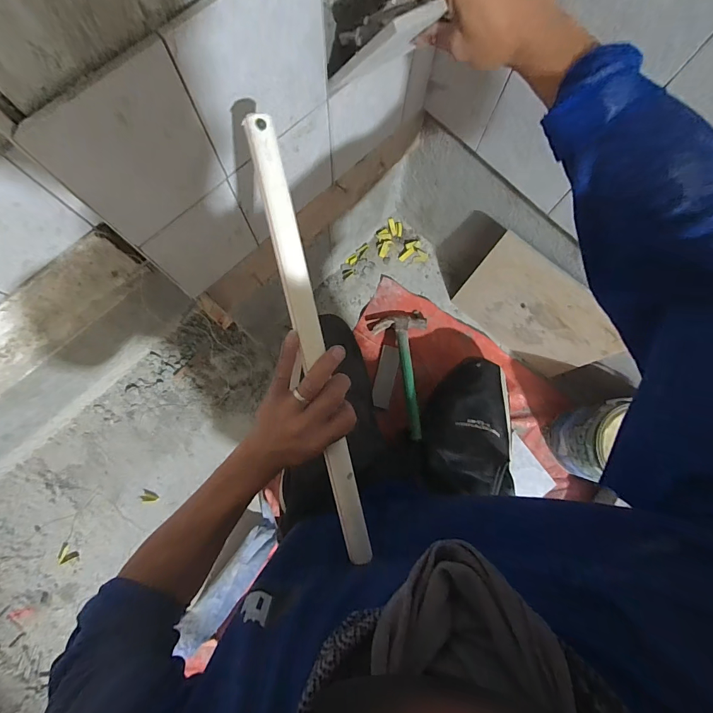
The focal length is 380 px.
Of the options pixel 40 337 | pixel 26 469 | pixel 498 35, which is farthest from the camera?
pixel 26 469

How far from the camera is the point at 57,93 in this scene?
0.882 ft

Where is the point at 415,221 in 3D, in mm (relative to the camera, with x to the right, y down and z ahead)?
(144, -330, 917)

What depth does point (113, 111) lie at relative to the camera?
0.28 m

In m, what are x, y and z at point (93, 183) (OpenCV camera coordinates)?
(-0.218, -0.143, 0.312)

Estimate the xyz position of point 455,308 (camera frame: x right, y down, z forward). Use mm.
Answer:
(245, -118, 933)

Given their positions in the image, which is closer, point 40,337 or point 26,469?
point 40,337

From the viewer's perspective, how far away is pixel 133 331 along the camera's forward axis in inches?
33.49

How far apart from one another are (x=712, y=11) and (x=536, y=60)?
15.1cm

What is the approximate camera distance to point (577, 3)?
36.4 centimetres

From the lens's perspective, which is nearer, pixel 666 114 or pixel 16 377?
pixel 666 114

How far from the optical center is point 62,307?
62.2 centimetres

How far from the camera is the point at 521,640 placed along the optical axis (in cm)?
16.2

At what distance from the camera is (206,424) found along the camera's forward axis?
2.923 feet

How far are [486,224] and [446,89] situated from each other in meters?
0.25

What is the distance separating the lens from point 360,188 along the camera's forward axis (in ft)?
2.22

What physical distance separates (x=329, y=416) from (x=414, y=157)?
0.61 m

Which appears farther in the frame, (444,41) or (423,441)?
(423,441)

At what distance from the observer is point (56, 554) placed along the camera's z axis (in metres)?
0.83

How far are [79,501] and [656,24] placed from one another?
121.9 cm

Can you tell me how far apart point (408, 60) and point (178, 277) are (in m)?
0.41

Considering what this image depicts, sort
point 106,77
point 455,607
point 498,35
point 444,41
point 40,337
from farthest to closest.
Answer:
point 40,337
point 444,41
point 498,35
point 106,77
point 455,607

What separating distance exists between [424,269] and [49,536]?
3.501 ft
